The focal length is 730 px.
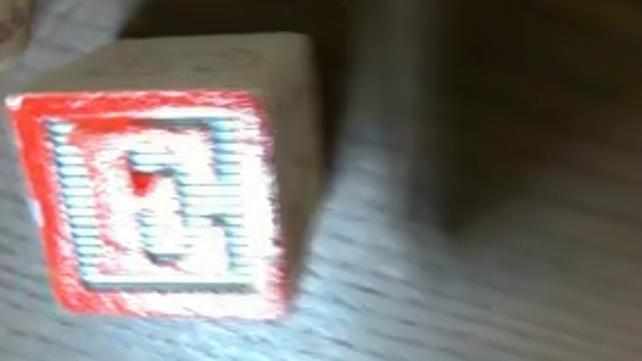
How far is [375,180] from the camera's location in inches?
4.41

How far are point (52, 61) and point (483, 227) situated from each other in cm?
7.0

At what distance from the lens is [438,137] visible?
0.356ft

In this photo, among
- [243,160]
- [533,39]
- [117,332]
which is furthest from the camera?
[117,332]

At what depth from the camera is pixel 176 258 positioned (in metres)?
0.09

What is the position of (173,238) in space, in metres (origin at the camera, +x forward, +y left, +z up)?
(0.086, 0.017, -0.007)

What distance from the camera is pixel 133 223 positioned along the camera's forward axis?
8.5 centimetres

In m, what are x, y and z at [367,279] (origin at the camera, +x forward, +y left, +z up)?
(0.119, -0.008, -0.016)

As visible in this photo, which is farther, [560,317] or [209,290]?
[560,317]

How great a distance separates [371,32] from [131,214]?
43mm

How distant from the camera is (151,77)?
87 millimetres

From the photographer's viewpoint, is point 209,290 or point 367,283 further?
point 367,283

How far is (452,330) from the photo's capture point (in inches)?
4.74

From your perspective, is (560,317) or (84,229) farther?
(560,317)

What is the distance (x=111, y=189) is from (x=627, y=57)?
7.0 cm

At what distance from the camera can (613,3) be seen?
9.8 cm

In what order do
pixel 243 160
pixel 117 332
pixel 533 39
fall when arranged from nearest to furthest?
pixel 243 160, pixel 533 39, pixel 117 332

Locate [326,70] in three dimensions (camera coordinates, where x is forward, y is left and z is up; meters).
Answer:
(0.107, -0.001, 0.016)

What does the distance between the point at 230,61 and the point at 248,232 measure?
22 mm

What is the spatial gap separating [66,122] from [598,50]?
7.0cm

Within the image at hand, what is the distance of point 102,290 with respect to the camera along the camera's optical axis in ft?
0.29

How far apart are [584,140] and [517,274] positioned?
0.02 metres

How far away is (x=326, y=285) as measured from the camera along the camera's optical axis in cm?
12.0
